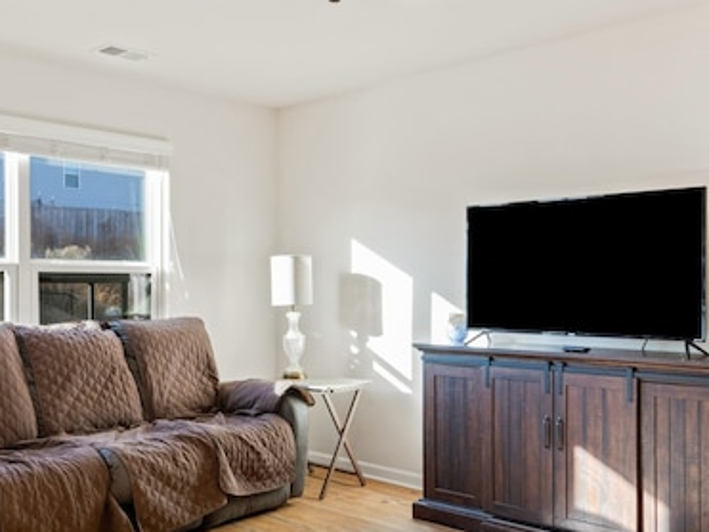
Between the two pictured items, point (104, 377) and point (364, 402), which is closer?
point (104, 377)

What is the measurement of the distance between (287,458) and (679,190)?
2.31 m

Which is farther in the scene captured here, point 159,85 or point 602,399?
point 159,85

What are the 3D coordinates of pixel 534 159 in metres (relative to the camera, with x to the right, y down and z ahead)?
(0.96, -0.57, 4.19)

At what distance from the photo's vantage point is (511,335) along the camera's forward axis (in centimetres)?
417

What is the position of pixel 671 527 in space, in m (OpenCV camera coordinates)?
(1.31, 1.09, 3.23)

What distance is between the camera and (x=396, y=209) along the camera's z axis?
4776 millimetres

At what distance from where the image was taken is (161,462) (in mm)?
3368

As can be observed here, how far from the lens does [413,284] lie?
4659 mm

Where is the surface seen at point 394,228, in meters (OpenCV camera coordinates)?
(0.24, -0.23, 4.78)

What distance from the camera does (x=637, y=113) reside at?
3834mm

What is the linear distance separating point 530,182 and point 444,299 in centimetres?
83

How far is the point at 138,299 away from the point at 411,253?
1.76 meters

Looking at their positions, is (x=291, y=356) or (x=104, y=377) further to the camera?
(x=291, y=356)

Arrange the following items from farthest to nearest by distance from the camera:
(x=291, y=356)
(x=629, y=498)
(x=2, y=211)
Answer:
(x=291, y=356), (x=2, y=211), (x=629, y=498)

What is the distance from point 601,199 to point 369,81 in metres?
1.81

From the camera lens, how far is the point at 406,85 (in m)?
4.74

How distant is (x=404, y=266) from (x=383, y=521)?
156cm

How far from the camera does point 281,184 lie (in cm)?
549

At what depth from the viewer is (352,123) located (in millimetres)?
5033

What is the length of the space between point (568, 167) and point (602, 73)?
0.48 meters

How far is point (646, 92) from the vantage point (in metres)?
3.81

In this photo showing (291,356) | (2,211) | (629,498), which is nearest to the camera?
(629,498)
